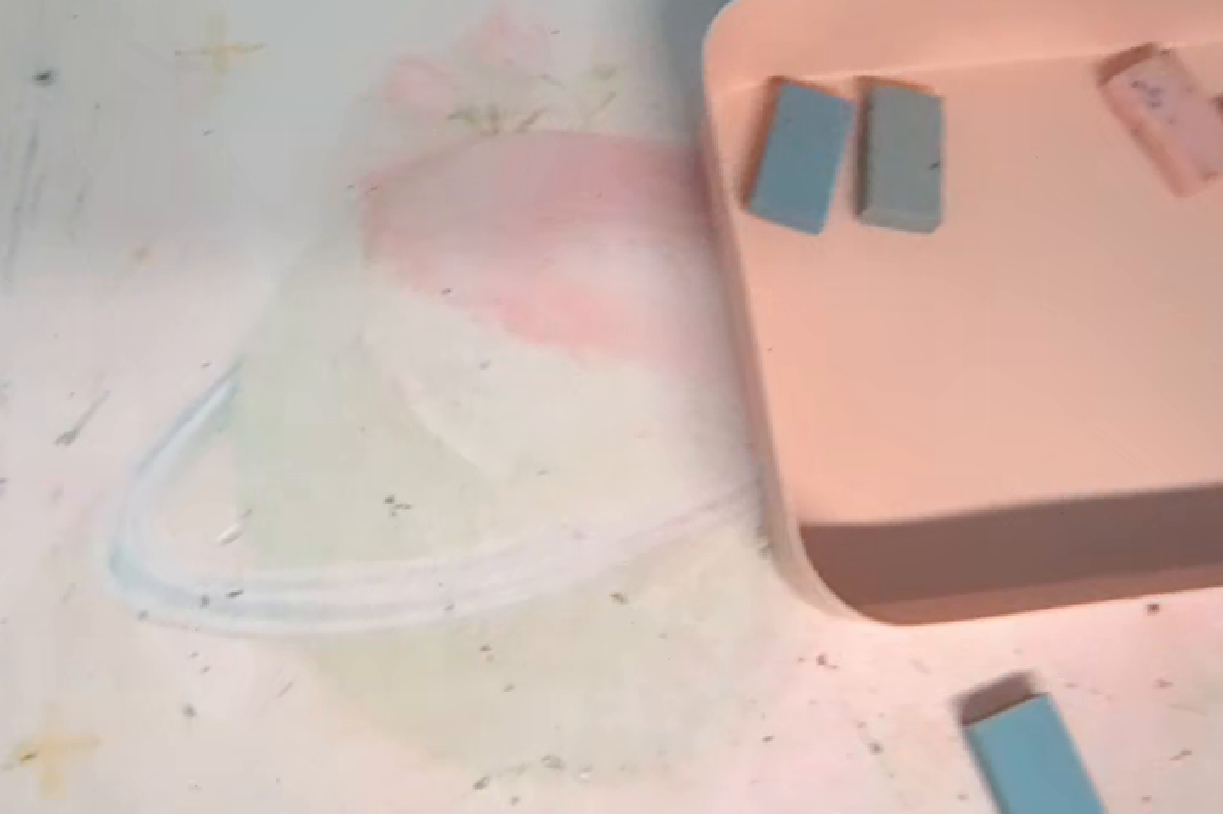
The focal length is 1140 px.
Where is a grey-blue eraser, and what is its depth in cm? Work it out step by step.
Pixel: (811, 121)
Edges: (784, 226), (817, 89)
Size in the image = √((817 − 784)² + (226 − 89)²) = 141 px
Physical size ≈ 4.8 cm
Distance from the camera = focal length × physical size ÷ size in the image = 1140 × 4.8 ÷ 141 = 38.8 cm
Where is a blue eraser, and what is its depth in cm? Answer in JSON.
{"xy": [1037, 777], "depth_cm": 32.1}
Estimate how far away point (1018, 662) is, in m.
0.34
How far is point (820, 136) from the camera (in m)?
0.38
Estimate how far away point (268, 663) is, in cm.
33.2
